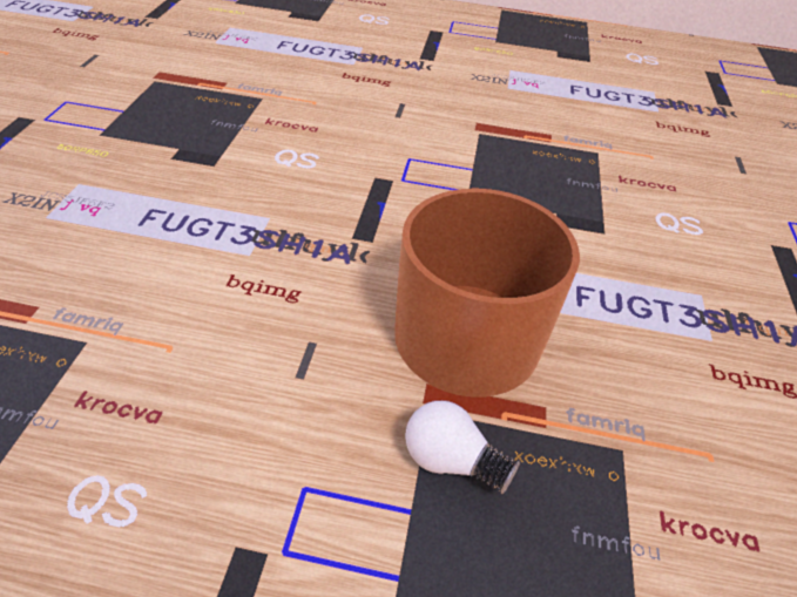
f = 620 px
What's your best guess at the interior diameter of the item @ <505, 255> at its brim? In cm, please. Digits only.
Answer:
8.2
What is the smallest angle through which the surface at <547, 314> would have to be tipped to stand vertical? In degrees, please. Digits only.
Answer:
1
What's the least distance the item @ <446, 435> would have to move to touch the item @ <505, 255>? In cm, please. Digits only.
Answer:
2.2
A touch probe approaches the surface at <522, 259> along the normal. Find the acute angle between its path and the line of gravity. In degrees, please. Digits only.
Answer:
89
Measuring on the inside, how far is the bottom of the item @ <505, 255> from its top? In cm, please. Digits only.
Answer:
6.9
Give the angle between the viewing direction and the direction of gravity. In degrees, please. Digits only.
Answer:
45
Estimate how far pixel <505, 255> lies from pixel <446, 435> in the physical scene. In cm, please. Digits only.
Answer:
13.0
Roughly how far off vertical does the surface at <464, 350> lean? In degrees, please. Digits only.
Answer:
2
